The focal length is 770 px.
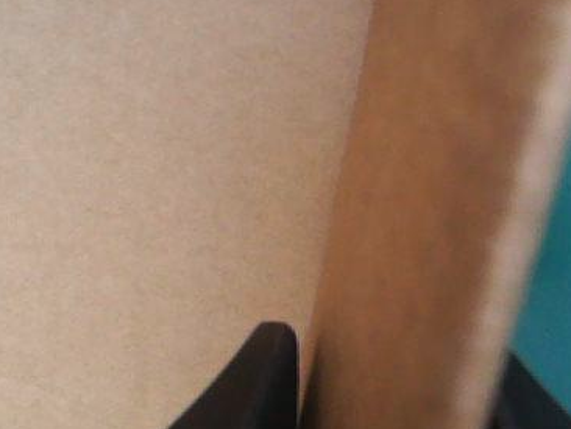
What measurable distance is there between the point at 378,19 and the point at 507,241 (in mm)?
68

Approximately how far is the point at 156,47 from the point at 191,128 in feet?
0.058

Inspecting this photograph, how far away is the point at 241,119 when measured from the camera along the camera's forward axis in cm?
15.8

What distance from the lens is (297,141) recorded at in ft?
0.511

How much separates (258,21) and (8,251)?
0.081 metres

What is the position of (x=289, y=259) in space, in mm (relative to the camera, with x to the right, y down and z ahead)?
(1, 10, 165)

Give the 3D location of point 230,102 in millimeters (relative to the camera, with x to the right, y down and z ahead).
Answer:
(-11, -23, 158)

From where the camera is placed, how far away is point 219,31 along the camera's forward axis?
154 millimetres

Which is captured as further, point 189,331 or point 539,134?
point 189,331

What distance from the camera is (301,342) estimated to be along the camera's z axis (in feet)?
0.555

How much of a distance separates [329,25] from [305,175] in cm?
3.1

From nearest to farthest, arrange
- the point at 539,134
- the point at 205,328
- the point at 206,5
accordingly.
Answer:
1. the point at 539,134
2. the point at 206,5
3. the point at 205,328

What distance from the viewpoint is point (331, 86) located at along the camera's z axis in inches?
5.91

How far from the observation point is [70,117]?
170 millimetres

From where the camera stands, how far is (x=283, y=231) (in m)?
0.163

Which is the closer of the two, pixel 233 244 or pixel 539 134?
pixel 539 134

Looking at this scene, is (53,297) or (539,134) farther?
(53,297)

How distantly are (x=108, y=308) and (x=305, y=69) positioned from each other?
0.073 metres

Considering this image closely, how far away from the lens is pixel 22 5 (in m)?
0.165

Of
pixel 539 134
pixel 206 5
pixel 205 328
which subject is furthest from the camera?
pixel 205 328

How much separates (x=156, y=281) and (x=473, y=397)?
10.7 cm

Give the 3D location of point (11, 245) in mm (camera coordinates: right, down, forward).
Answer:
(-62, 7, 185)

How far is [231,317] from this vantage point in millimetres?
173
